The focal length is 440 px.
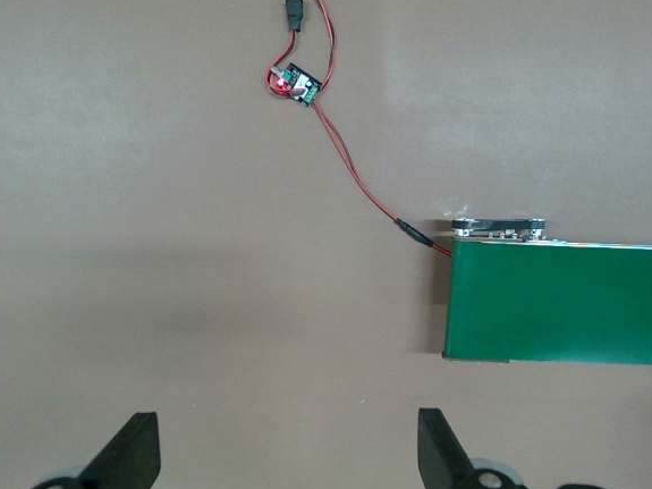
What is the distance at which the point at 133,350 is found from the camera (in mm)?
632

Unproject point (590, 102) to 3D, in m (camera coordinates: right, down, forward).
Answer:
(0.338, -0.181, 0.567)

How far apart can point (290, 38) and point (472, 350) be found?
17.90 inches

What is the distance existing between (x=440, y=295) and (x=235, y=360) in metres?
0.31

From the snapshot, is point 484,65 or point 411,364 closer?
point 484,65

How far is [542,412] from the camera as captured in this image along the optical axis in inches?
25.08

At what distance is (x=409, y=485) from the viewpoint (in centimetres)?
66.1

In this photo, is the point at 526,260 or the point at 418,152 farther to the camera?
the point at 418,152

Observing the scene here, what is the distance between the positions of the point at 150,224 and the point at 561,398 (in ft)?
2.09

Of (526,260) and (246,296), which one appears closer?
(526,260)

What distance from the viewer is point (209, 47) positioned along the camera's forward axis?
1.849 ft

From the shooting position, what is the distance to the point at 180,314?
2.042 feet

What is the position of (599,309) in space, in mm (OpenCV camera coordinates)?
(334, 79, 536)

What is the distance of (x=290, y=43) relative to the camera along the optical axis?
560 mm

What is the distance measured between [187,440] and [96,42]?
57.4cm

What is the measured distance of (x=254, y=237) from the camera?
60.3 centimetres

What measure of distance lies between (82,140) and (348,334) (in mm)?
450

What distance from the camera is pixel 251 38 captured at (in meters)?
0.56

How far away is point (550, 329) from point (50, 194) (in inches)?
26.87

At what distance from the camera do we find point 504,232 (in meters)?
0.54

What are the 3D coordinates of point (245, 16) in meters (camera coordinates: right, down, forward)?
(-0.102, -0.288, 0.557)
